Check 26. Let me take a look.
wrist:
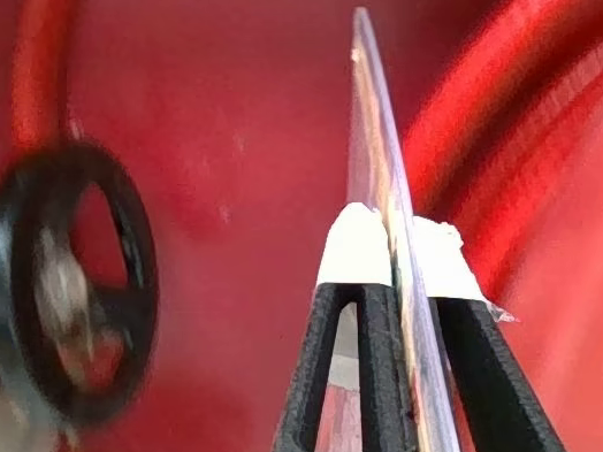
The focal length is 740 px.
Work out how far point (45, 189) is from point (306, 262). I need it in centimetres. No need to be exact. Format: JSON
{"answer_cm": 14}

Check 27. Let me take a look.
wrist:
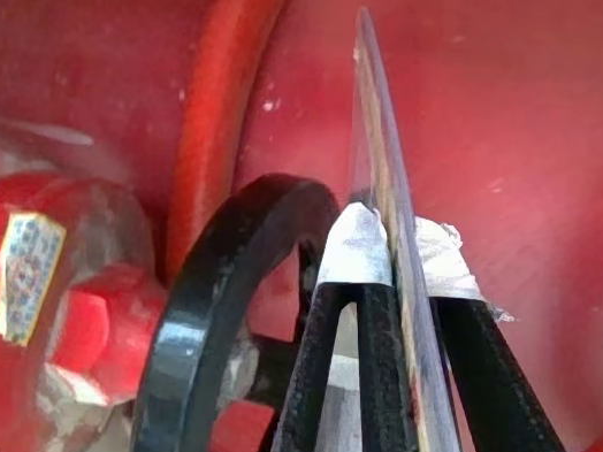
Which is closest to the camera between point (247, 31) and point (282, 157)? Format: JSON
{"answer": "point (247, 31)"}

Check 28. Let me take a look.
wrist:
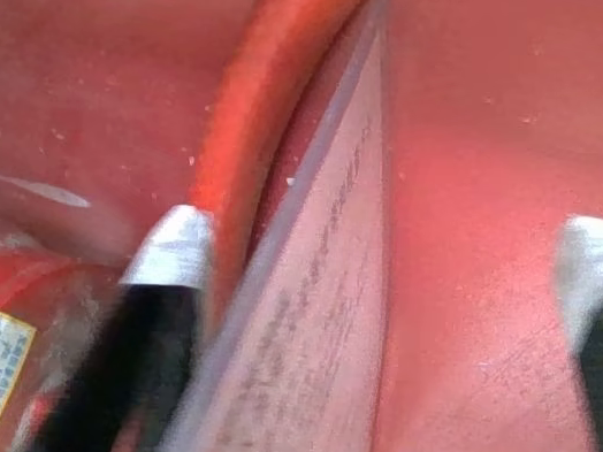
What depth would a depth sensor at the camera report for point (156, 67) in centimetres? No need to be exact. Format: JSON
{"answer_cm": 21}

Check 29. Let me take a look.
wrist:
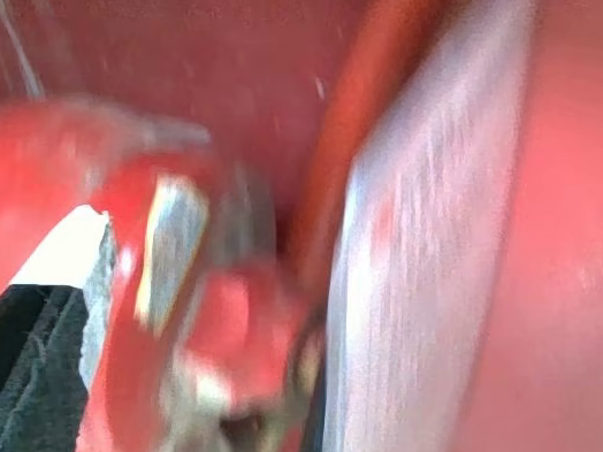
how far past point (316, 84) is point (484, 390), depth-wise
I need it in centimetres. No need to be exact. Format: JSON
{"answer_cm": 4}

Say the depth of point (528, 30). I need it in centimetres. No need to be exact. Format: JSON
{"answer_cm": 21}

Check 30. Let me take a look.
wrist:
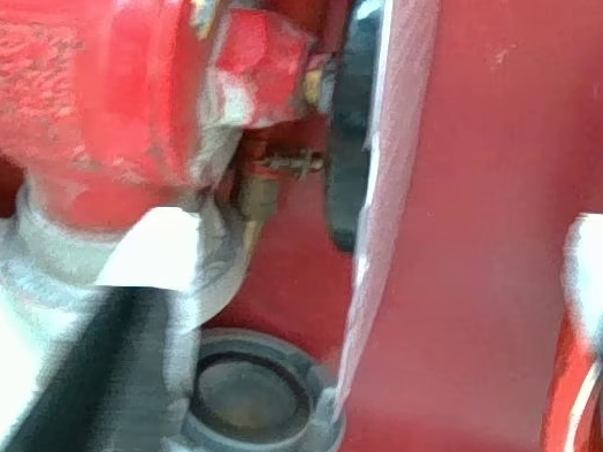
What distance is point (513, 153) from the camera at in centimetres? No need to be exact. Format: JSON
{"answer_cm": 34}

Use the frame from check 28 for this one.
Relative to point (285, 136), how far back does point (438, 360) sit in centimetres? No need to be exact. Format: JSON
{"answer_cm": 3}

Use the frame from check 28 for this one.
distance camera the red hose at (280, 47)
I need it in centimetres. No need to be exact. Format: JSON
{"answer_cm": 17}

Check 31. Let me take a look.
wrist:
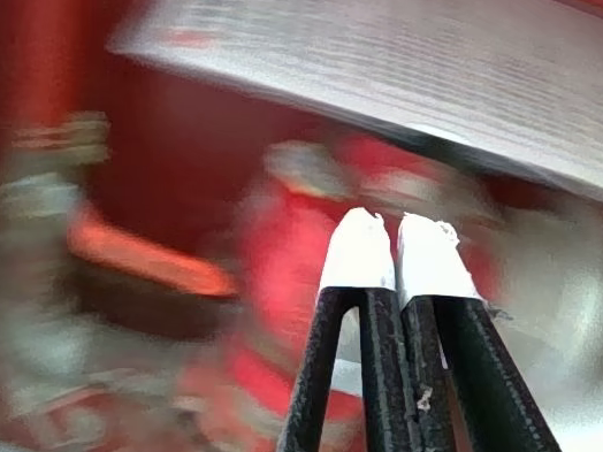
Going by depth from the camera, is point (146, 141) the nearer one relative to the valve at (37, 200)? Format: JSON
{"answer": false}

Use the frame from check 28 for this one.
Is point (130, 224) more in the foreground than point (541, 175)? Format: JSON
{"answer": false}

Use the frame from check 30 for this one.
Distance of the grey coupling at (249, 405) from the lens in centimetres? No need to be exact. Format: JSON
{"answer_cm": 39}

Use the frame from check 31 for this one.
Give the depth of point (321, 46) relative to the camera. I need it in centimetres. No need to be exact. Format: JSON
{"answer_cm": 25}

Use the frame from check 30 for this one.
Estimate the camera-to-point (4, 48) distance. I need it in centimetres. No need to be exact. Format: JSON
{"answer_cm": 24}

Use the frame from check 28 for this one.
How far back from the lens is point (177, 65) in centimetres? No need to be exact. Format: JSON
{"answer_cm": 21}

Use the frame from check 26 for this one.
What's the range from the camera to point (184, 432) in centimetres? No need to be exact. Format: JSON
{"answer_cm": 44}

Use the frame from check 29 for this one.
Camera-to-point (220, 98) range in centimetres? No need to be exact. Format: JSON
{"answer_cm": 27}

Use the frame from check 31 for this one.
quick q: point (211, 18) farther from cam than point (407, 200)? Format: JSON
{"answer": false}

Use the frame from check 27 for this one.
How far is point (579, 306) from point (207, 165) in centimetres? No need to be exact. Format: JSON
{"answer_cm": 14}

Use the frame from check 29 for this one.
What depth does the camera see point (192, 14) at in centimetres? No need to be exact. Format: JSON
{"answer_cm": 25}

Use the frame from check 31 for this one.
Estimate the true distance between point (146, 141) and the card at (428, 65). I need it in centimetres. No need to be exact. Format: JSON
{"answer_cm": 22}

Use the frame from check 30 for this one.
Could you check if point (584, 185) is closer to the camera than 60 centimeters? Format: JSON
{"answer": true}

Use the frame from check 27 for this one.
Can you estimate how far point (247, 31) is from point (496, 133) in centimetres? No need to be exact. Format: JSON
{"answer_cm": 8}

